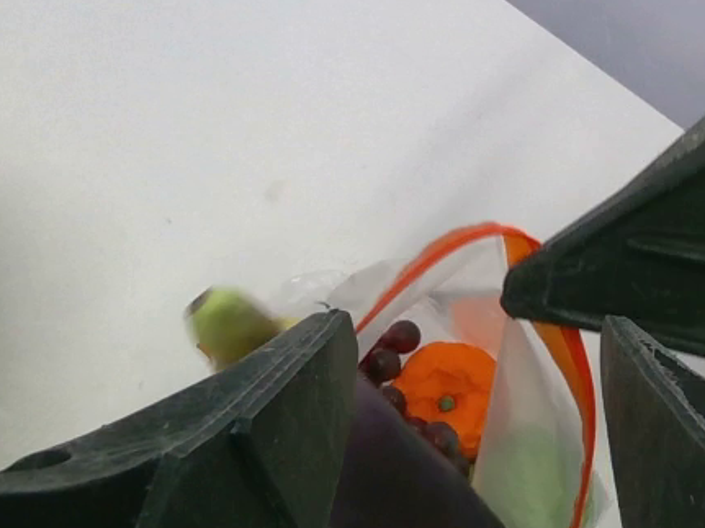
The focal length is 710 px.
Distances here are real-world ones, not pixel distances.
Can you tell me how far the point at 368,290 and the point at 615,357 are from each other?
382mm

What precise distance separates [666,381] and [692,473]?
0.025 m

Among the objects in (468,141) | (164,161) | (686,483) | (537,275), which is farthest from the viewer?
(468,141)

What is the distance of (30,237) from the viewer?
1.615 ft

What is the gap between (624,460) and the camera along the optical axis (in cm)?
11.1

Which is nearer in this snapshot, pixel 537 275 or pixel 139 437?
pixel 139 437

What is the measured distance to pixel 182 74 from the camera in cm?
57.6

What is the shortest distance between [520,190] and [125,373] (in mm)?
315

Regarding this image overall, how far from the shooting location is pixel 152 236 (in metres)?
0.503

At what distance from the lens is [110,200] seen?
51.3 cm

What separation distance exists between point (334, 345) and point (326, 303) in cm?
35.7

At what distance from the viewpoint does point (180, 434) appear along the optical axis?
0.088m

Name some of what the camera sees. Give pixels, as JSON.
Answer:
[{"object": "eggplant", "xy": [424, 525]}]

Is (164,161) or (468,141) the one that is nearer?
(164,161)

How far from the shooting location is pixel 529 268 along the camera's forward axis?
0.176 m

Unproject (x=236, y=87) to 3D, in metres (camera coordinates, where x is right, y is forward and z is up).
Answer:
(-0.087, 0.577, 0.138)

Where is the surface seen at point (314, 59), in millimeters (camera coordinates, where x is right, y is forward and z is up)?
(-29, 604, 170)

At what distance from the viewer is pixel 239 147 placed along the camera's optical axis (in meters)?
0.549
